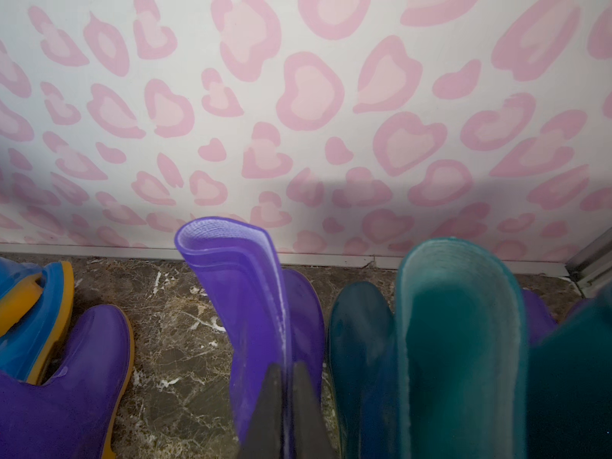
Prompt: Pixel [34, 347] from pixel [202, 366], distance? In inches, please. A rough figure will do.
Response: ~8 in

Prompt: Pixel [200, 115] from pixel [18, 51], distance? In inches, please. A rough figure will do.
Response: ~7 in

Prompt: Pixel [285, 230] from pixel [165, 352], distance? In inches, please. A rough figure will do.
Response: ~10 in

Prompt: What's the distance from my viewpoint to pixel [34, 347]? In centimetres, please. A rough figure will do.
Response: ~28 cm

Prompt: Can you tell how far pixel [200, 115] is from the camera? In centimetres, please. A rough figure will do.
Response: ~28 cm

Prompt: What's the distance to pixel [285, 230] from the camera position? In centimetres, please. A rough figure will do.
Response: ~42 cm

